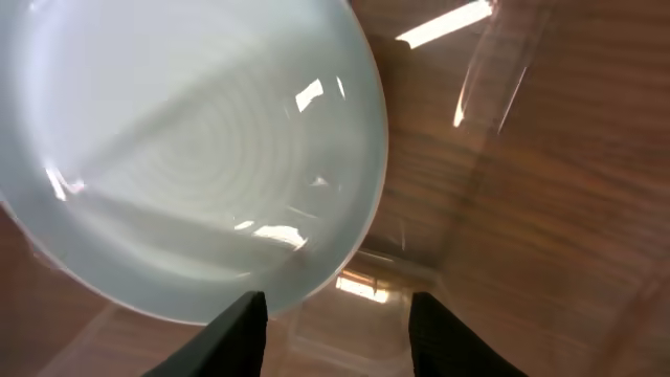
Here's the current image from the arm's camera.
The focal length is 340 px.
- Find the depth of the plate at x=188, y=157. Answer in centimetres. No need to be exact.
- 16 cm
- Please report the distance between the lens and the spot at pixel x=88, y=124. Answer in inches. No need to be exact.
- 6 in
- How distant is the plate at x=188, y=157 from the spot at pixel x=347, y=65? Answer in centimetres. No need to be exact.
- 8 cm
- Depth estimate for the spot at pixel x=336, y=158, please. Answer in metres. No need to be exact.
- 0.15 m
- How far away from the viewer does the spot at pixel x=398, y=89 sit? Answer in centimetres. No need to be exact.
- 15 cm
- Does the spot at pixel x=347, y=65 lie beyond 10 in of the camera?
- no
